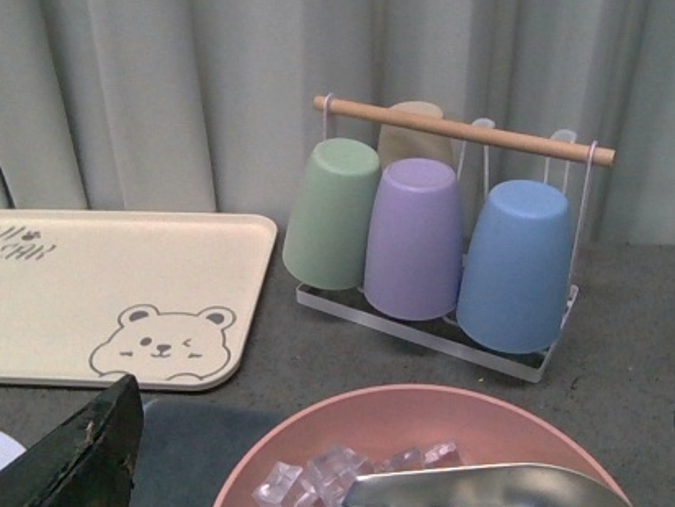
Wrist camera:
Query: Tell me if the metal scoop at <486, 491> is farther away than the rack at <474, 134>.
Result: No
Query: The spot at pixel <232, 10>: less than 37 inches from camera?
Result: Yes
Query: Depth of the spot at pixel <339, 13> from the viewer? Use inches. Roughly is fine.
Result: About 24 inches from the camera.
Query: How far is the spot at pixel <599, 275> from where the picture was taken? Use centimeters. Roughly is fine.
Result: About 64 centimeters.
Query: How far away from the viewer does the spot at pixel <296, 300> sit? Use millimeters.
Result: 611 millimeters or so.
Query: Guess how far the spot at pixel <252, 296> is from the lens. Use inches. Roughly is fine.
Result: The depth is 24 inches.
